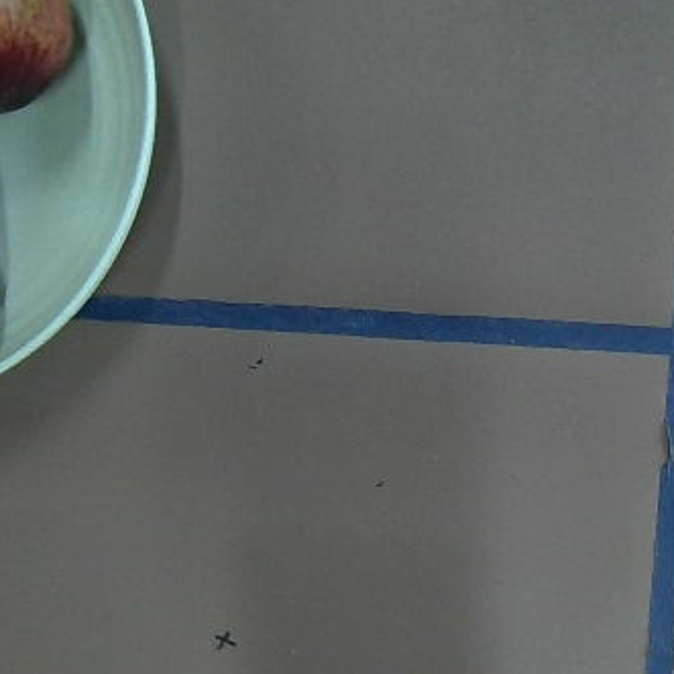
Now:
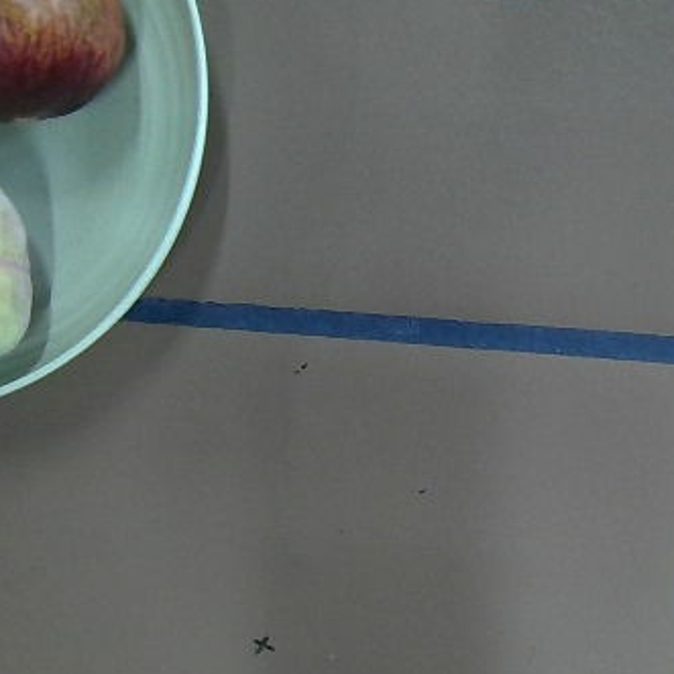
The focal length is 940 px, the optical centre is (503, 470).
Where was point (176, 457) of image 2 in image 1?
[133, 454]
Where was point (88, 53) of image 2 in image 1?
[31, 46]
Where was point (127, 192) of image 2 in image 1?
[78, 189]
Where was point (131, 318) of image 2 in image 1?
[86, 316]
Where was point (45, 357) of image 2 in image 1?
[0, 356]
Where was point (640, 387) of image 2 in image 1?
[594, 376]
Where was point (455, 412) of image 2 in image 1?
[410, 404]
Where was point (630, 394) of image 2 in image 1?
[584, 383]
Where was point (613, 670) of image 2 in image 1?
[574, 659]
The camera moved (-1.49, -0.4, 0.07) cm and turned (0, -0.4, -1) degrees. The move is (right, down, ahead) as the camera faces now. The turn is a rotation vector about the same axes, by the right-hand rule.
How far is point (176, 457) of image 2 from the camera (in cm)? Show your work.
Match in image 1: (133, 454)
Lens distortion: small
With the camera's turn undone = (133, 454) rotated by (0, 0.4, 1) degrees = (141, 448)
Shift in x = 141 - 176 = -35 px
Pixels from centre = 141 - 503 = -362 px
Depth = (focal length * move right - pixels from centre * move ahead) / shift = (940 * (-1.49) - (-362) * 0.07) / (-35) = (-1400.6 - (-25.34)) / (-35) = -1375.26 / (-35) = 39.3 cm
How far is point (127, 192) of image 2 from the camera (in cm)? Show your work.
Match in image 1: (78, 189)
Lens distortion: small
With the camera's turn undone = (78, 189) rotated by (0, 0.4, 1) degrees = (91, 183)
Shift in x = 91 - 127 = -36 px
Pixels from centre = 91 - 503 = -412 px
Depth = (focal length * move right - pixels from centre * move ahead) / shift = (940 * (-1.49) - (-412) * 0.07) / (-36) = (-1400.6 - (-28.84)) / (-36) = -1371.76 / (-36) = 38.1 cm
